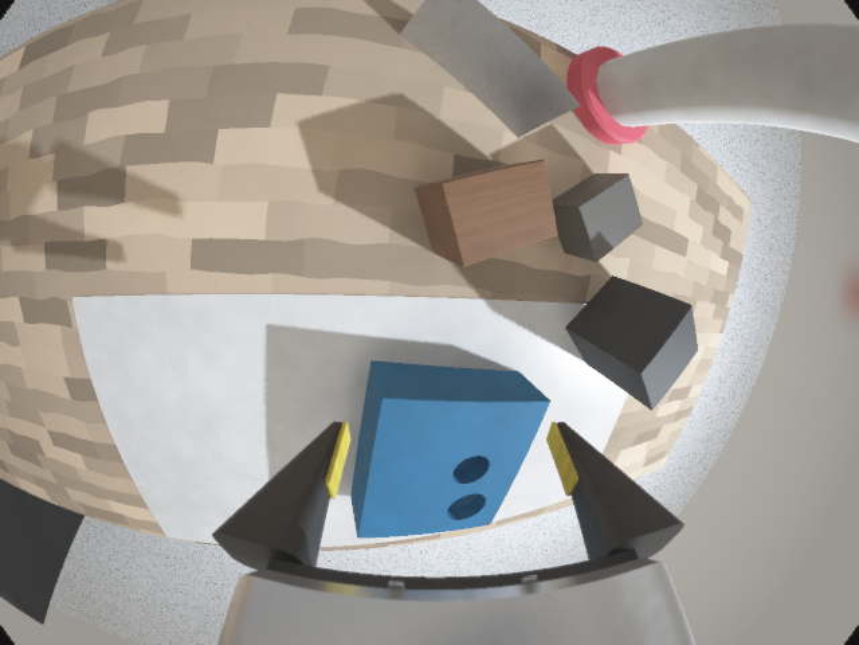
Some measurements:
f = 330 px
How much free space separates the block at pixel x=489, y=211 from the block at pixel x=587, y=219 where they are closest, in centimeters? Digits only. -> 3.2
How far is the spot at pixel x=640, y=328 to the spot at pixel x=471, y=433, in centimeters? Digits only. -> 15.1
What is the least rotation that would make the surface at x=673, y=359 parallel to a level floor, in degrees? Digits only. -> 0
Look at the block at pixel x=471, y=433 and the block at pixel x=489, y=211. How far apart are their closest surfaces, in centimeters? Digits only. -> 8.3
